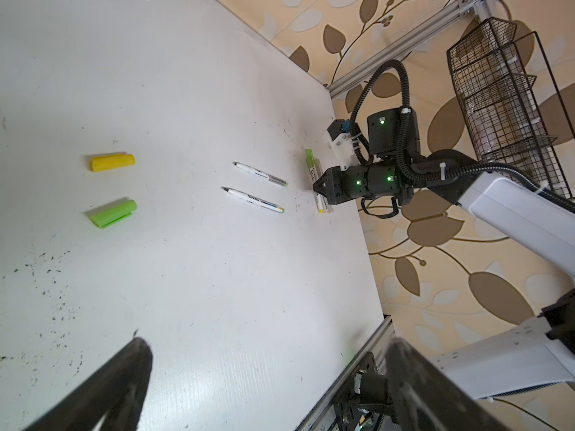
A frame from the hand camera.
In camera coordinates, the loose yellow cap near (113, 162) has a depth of 234 millimeters.
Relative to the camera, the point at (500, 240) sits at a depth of 637 millimeters.
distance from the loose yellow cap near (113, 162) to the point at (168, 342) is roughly 186 millimeters
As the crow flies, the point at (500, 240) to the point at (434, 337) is 300 millimeters.
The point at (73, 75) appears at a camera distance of 230 millimeters.
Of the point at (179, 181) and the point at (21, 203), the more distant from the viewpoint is the point at (179, 181).
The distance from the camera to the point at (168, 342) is 246 millimeters.
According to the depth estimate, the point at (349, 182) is 454 millimeters from the camera.
